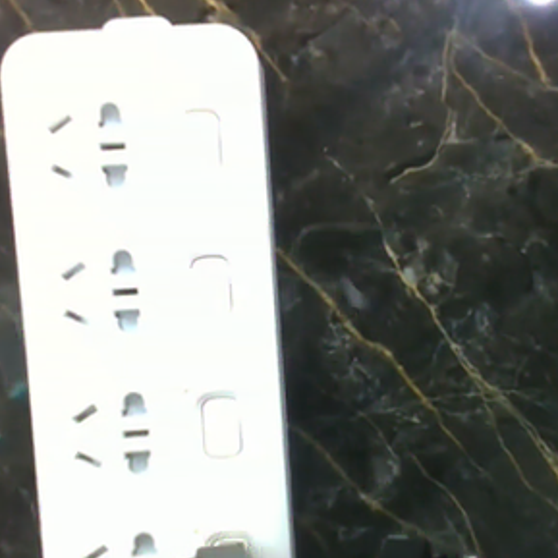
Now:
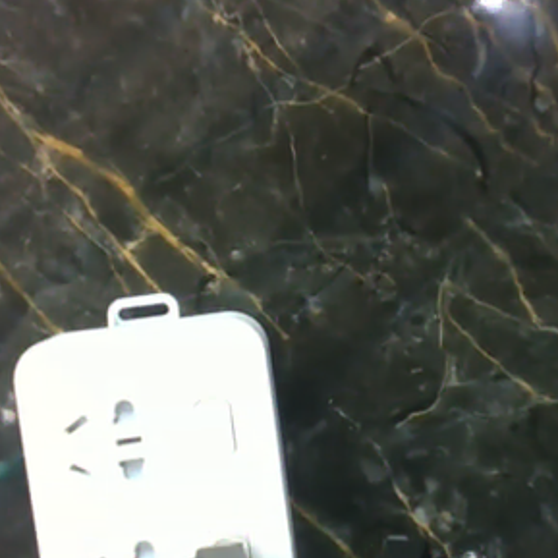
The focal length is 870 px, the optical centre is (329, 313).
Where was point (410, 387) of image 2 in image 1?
[408, 140]
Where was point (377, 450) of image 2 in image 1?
[370, 204]
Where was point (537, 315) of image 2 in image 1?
[546, 74]
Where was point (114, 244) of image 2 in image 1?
out of view
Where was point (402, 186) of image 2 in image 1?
out of view
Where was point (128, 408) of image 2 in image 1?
[115, 113]
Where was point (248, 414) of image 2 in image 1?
[237, 130]
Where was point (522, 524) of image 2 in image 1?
[513, 292]
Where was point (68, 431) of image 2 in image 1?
[54, 131]
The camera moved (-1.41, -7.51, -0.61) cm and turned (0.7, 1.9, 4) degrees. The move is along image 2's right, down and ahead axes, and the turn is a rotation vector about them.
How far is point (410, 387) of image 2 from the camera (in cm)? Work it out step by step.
Match in image 1: (408, 140)
Lens distortion: small
Without the rotation = (408, 140) rotated by (-0.7, -1.9, -4) degrees = (367, 147)
Parallax in y = 147 − 387 = -240 px
Pixels from centre = 147 − 313 = -166 px
Depth = (focal length × move down − pixels from centre × move ahead) ÷ parallax = (870 × (-7.51) − (-166) × (-0.61)) ÷ (-240) = (-6533.7 − 101.26) ÷ (-240) = -6634.96 ÷ (-240) = 27.6 cm
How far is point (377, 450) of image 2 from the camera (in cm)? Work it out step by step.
Match in image 1: (370, 204)
Lens distortion: small
Without the rotation = (370, 204) rotated by (-0.7, -1.9, -4) degrees = (334, 213)
Parallax in y = 213 − 450 = -237 px
Pixels from centre = 213 − 313 = -100 px
Depth = (focal length × move down − pixels from centre × move ahead) ÷ parallax = (870 × (-7.51) − (-100) × (-0.61)) ÷ (-237) = (-6533.7 − 61) ÷ (-237) = -6594.7 ÷ (-237) = 27.8 cm
